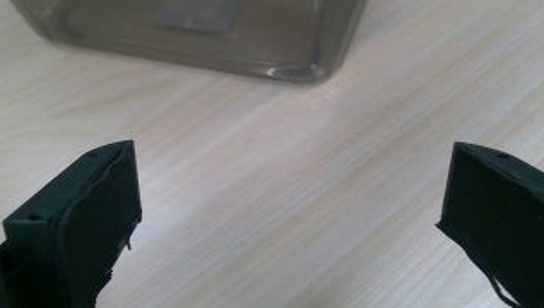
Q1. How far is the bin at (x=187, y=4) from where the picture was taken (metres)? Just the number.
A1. 0.245

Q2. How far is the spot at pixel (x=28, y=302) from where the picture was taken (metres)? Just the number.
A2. 0.061

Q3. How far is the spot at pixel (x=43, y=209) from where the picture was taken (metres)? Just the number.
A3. 0.060

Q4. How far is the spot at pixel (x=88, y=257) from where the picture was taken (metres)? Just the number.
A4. 0.067

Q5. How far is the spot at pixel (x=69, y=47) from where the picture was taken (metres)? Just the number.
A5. 0.225

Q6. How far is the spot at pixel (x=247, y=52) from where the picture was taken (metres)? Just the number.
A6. 0.225

